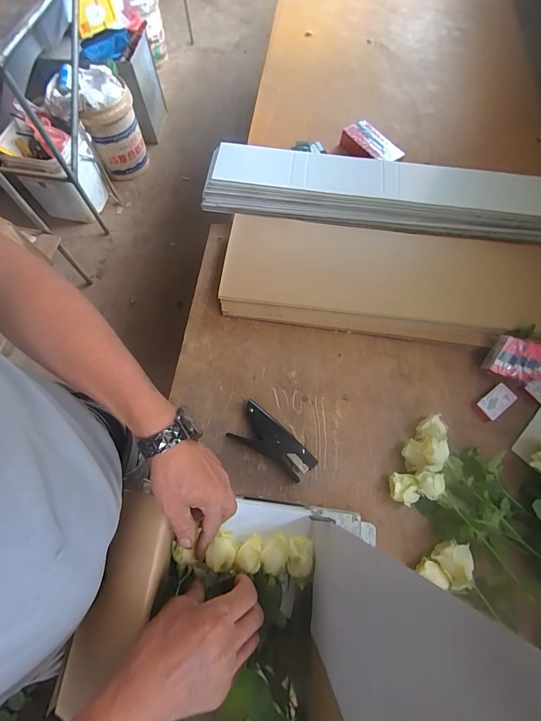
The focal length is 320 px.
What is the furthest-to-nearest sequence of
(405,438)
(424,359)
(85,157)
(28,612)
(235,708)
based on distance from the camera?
(85,157) → (424,359) → (405,438) → (235,708) → (28,612)

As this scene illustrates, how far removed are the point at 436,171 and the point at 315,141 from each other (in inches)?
12.03

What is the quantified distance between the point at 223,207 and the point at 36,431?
616 mm

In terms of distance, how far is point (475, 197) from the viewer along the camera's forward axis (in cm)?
70.4

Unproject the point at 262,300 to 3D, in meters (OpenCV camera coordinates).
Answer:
(-0.015, -0.114, 0.607)

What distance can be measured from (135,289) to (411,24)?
139.1 centimetres

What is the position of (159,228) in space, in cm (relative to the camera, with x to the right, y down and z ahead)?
(-53.6, -63.8, 154.0)

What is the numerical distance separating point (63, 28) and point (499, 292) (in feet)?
6.35

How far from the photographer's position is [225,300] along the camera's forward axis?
23.87 inches

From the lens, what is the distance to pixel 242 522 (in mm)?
421

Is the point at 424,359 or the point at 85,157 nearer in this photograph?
the point at 424,359

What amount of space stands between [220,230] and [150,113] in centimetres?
142.4

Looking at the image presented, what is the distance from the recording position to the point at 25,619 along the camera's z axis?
23.2 centimetres

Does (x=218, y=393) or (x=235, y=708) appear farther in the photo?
(x=218, y=393)

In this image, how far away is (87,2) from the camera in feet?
4.39

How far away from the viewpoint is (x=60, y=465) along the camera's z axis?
0.26 meters

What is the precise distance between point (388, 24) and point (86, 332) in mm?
1359

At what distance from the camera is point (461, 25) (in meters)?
1.05

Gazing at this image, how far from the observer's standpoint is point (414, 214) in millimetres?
692

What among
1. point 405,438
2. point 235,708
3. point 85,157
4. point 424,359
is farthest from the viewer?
point 85,157

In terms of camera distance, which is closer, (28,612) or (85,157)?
(28,612)

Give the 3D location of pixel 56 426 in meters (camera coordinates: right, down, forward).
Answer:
(-0.180, 0.055, 0.267)

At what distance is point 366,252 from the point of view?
0.66 m
